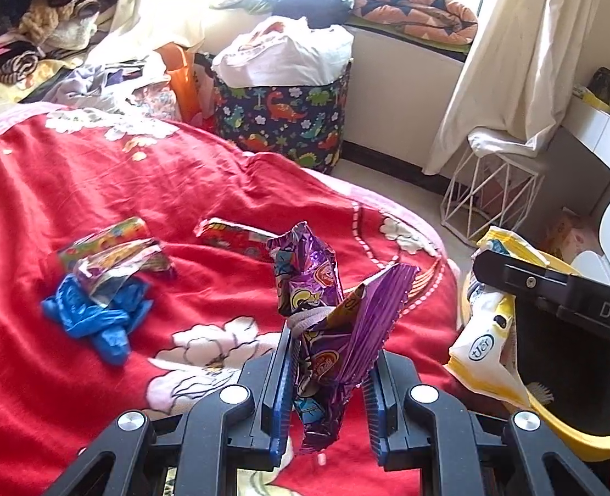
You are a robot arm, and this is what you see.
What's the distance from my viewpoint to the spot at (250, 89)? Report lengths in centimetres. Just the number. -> 107.0
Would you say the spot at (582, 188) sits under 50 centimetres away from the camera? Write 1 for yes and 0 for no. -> 0
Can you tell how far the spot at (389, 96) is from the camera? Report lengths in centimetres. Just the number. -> 135.4
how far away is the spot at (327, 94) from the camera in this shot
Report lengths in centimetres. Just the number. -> 110.4
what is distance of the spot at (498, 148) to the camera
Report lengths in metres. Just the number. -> 1.018
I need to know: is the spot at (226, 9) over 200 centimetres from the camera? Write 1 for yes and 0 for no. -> 0
